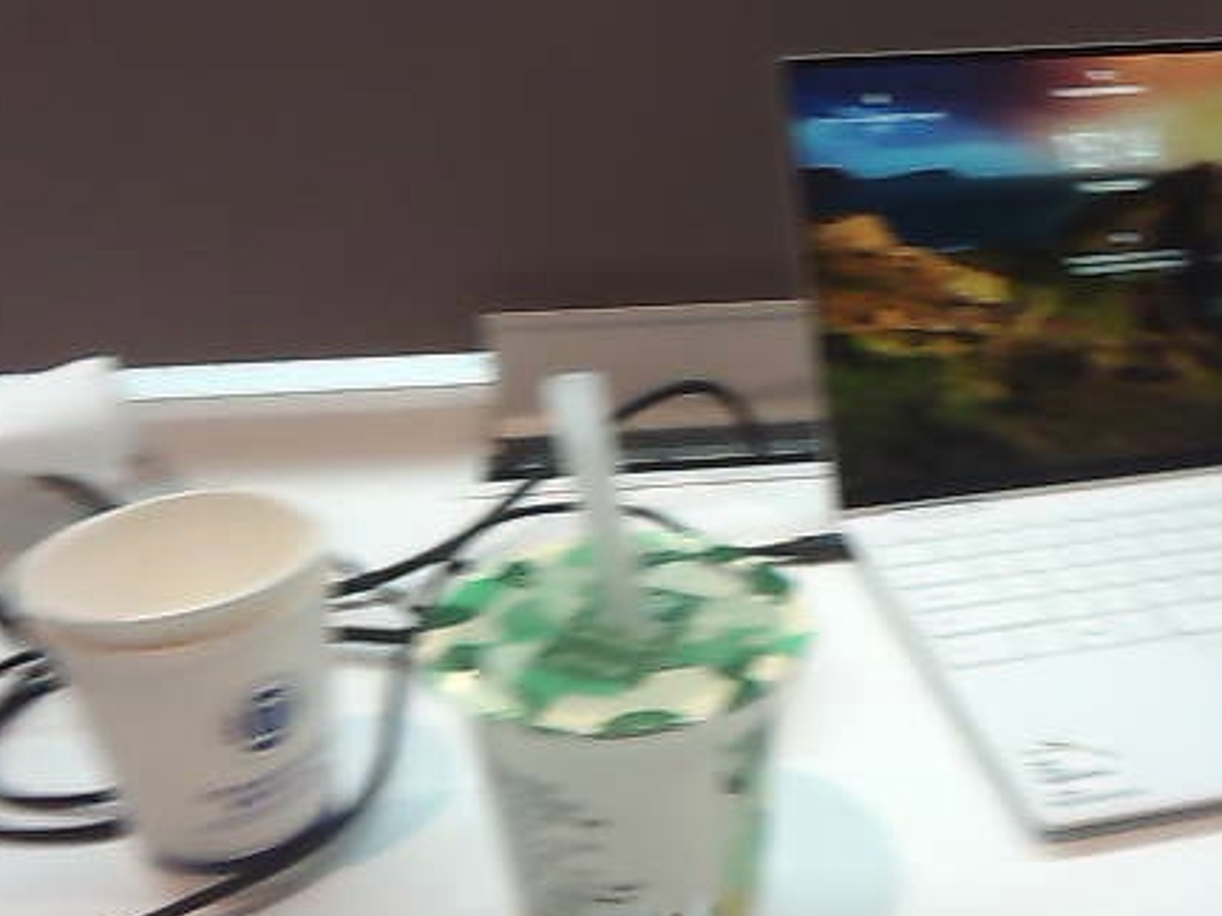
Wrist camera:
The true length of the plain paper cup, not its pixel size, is ten centimetres.
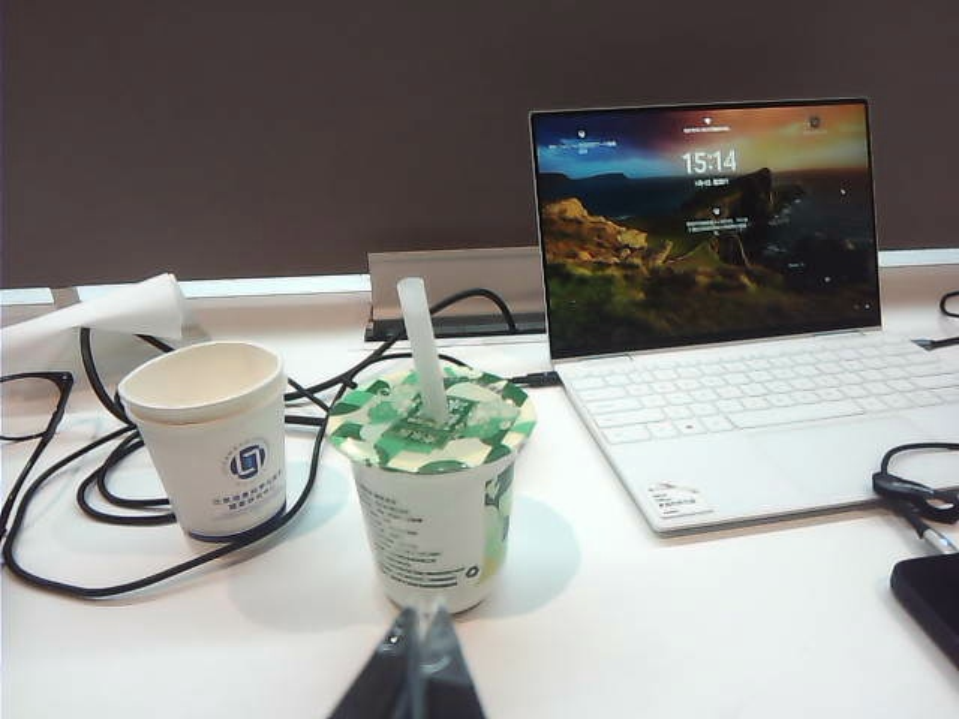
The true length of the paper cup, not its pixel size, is ten centimetres.
